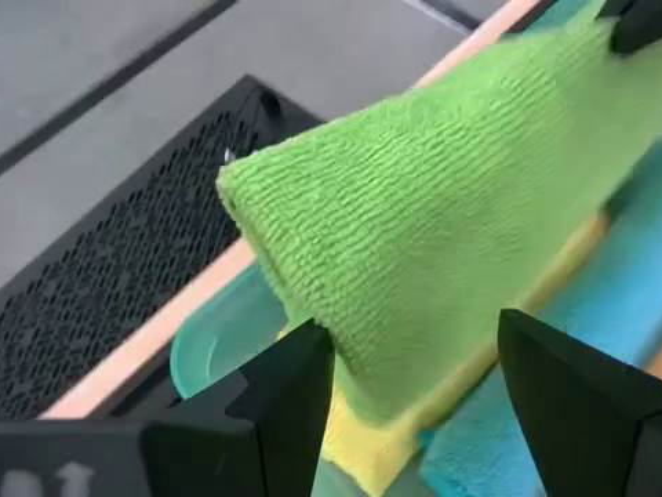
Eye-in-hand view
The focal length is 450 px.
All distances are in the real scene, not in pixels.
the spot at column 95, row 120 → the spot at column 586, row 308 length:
60.5 inches
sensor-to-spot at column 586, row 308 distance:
5.9 inches
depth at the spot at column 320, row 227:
4.0 inches
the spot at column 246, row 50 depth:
56.5 inches
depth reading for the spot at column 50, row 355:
19.1 inches
